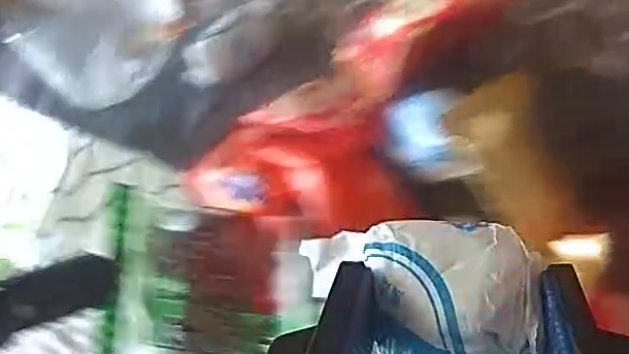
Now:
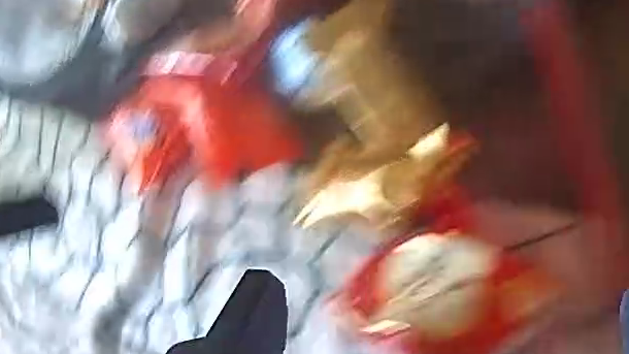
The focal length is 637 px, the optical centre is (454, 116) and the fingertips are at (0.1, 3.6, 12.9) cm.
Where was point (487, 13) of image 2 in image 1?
[620, 96]
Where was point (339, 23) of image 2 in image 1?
[479, 101]
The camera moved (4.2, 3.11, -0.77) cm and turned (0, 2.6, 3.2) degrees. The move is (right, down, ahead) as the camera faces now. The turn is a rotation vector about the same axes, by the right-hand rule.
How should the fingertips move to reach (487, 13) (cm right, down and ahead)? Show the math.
Match in image 1: (620, 96)
Lens distortion: small
Corrected for the turn = (620, 96) rotated by (0, -2.6, -3.2) degrees = (588, 88)
Parallax in x = 588 - 487 = 101 px
Pixels from centre = 588 - 454 = 134 px
Depth = (focal length * move right - pixels from centre * move ahead) / parallax = (637 * 4.2 - 134 * (-0.77)) / 101 = (2675.4 - (-103.18)) / 101 = 2778.58 / 101 = 27.5 cm
Right of the camera = (x - centre x) * depth / focal length = (487 - 454) * 27.5 / 637 = 1.4 cm
Down from the camera = (y - centre y) * depth / focal length = (13 - 116) * 27.5 / 637 = -4.4 cm
From the fingertips = (right, down, depth) - fingertips = (1.4, -4.4, 27.5) - (0.1, 3.6, 12.9) = (1.3, -8.0, 14.6) cm
Between the fingers? no
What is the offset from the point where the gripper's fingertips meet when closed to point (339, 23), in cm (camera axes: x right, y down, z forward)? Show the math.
Match in image 1: (479, 101)
Lens distortion: small
Corrected for the turn = (479, 101) rotated by (0, -2.6, -3.2) degrees = (449, 100)
Parallax in x = 449 - 339 = 110 px
Pixels from centre = 449 - 454 = -5 px
Depth = (focal length * move right - pixels from centre * move ahead) / parallax = (637 * 4.2 - (-5) * (-0.77)) / 110 = (2675.4 - 3.85) / 110 = 2671.55 / 110 = 24.3 cm
Right of the camera = (x - centre x) * depth / focal length = (339 - 454) * 24.3 / 637 = -4.4 cm
Down from the camera = (y - centre y) * depth / focal length = (23 - 116) * 24.3 / 637 = -3.5 cm
From the fingertips = (right, down, depth) - fingertips = (-4.4, -3.5, 24.3) - (0.1, 3.6, 12.9) = (-4.5, -7.1, 11.4) cm
Between the fingers? no
